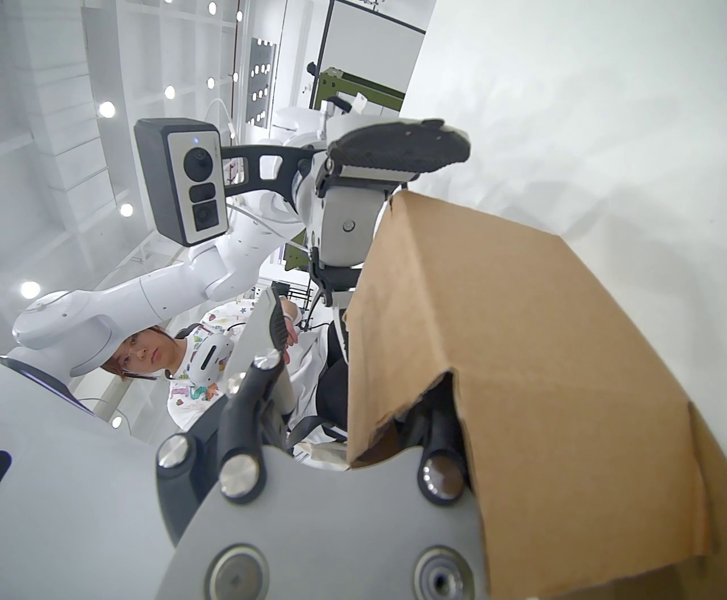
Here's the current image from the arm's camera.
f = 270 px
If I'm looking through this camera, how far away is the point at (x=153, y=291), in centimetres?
That's 44.1 centimetres.
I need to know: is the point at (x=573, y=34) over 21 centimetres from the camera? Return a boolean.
False
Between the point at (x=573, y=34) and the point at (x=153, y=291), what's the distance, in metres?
My estimate is 0.572 metres.
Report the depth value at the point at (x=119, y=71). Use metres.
The point at (x=119, y=71) sits about 3.622 metres away.
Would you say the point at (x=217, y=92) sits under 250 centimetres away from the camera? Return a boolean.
False
